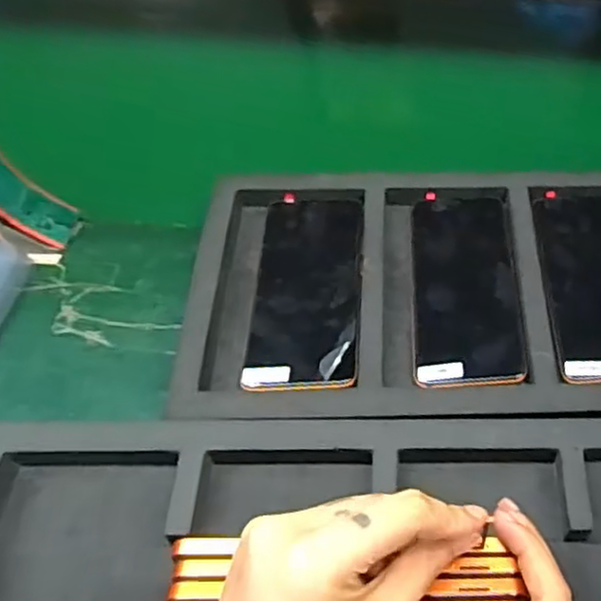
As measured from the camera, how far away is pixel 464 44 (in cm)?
205.7

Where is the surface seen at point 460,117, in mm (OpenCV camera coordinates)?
(421, -474, 1678)

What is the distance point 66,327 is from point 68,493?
0.136 metres

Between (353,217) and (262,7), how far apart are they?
1341 millimetres

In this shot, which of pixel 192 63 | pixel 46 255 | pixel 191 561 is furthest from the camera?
pixel 192 63

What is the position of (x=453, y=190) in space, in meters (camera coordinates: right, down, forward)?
(0.131, -0.093, 0.549)

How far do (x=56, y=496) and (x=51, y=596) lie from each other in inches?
2.33

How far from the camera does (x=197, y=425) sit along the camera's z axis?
45.2cm

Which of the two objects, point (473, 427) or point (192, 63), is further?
point (192, 63)

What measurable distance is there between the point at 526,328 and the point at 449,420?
0.088 m

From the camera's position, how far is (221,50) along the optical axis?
1837mm

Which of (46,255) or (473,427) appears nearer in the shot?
(473,427)

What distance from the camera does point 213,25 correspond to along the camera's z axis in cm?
180.4

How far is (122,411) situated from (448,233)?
266 millimetres

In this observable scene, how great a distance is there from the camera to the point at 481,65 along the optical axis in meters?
1.602

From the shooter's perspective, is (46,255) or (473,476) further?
(46,255)

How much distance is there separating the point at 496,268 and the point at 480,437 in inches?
5.68

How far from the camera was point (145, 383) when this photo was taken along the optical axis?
51.2 cm

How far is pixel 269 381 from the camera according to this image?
46.8cm

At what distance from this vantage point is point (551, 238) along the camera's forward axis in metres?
0.509

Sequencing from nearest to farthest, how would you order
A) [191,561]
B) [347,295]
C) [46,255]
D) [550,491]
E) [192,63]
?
1. [191,561]
2. [550,491]
3. [347,295]
4. [46,255]
5. [192,63]

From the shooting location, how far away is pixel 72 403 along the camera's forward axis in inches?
20.26

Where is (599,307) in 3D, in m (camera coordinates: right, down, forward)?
(0.221, 0.005, 0.460)
